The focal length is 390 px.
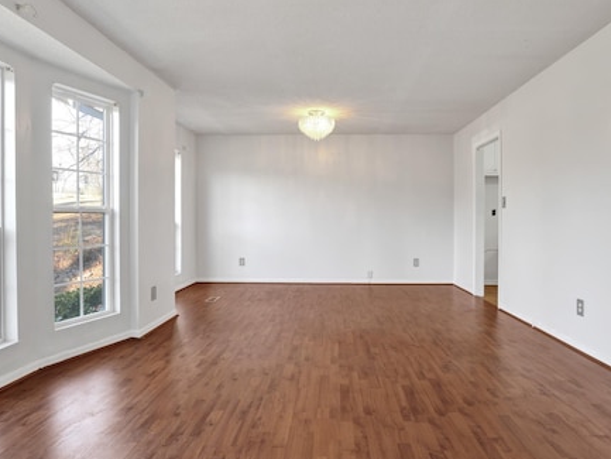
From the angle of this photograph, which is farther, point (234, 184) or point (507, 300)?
point (234, 184)

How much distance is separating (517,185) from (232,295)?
4169 millimetres

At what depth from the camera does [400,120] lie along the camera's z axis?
5.88m

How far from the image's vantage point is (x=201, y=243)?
7.19m

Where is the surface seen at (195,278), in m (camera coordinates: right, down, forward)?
(-1.96, 0.89, 7.14)

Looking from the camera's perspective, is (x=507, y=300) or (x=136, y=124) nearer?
(x=136, y=124)

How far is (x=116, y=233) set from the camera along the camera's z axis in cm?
378

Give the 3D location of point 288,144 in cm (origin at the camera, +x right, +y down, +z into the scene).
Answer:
(-29, -152, 698)

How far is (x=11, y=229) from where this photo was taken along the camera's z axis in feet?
9.53

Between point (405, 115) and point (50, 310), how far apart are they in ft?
15.7

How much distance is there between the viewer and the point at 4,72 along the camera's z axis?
2.87 meters

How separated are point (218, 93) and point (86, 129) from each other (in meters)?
1.66

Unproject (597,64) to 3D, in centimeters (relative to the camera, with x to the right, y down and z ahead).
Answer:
(235, -133, 298)

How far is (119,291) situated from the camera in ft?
12.5

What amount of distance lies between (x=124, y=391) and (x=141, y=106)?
264 centimetres

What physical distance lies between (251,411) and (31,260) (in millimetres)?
2059

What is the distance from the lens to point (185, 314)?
4862 mm

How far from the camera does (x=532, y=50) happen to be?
332 centimetres

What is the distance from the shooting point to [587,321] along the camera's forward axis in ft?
10.2

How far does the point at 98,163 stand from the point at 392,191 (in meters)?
4.72

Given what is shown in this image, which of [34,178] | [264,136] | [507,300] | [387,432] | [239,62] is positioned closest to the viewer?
[387,432]

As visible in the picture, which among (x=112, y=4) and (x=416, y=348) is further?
(x=416, y=348)

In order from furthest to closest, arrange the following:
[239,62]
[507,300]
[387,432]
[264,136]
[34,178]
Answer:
[264,136], [507,300], [239,62], [34,178], [387,432]
